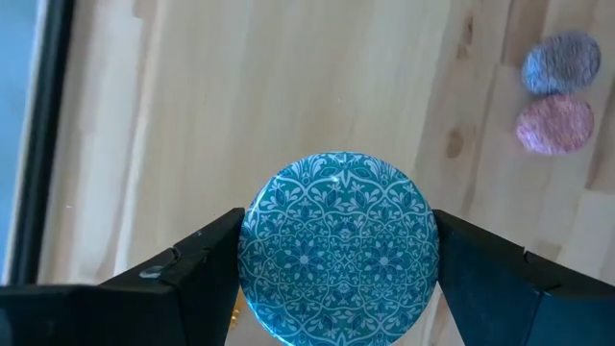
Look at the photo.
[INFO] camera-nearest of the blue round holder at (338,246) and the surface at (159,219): the blue round holder at (338,246)
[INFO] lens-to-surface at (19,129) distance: 0.369 meters
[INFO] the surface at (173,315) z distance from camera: 0.060 meters
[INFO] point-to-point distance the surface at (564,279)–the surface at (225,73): 0.214 meters
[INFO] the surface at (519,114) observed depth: 0.354 meters
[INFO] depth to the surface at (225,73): 0.220 meters
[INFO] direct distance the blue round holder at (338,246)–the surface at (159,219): 0.187 meters
